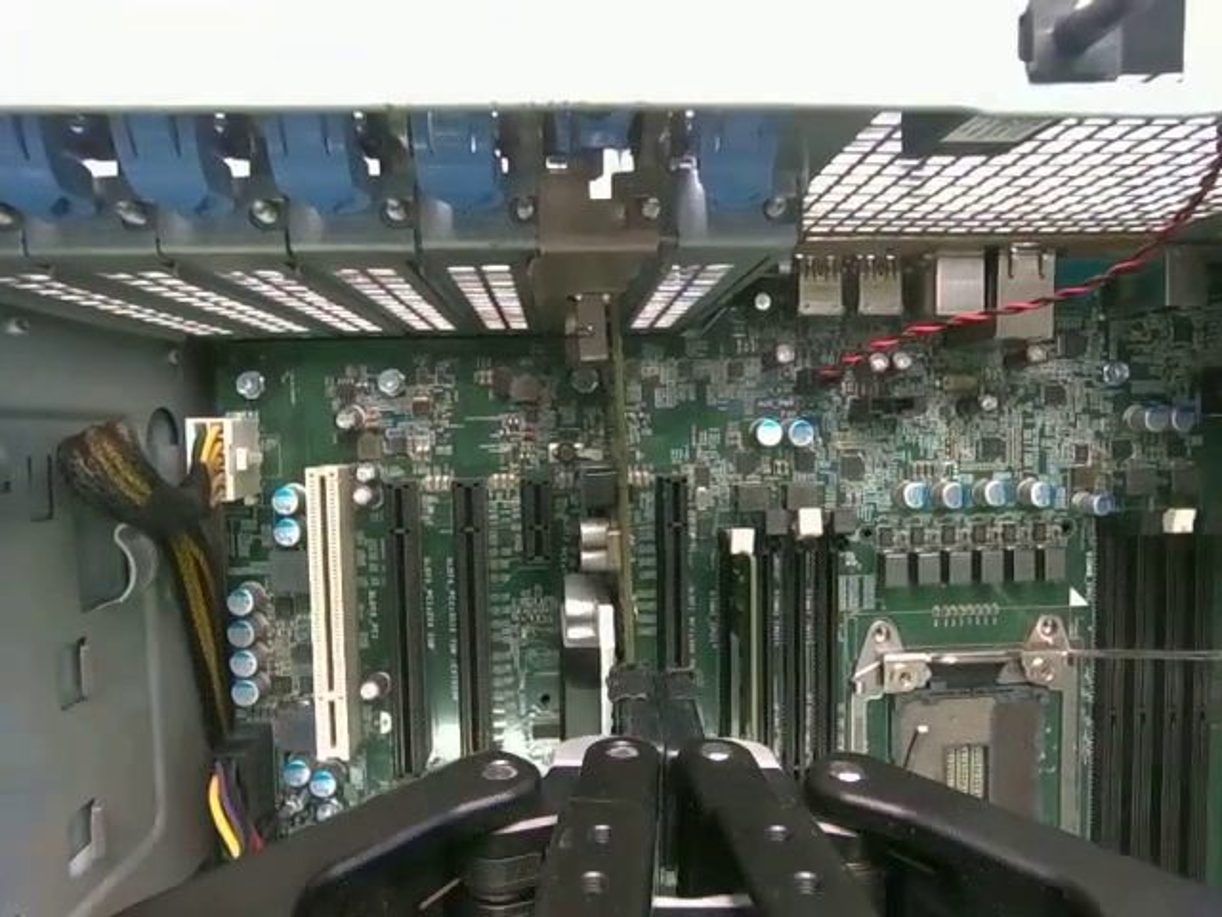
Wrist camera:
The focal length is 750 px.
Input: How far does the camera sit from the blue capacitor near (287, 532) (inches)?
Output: about 8.7 inches
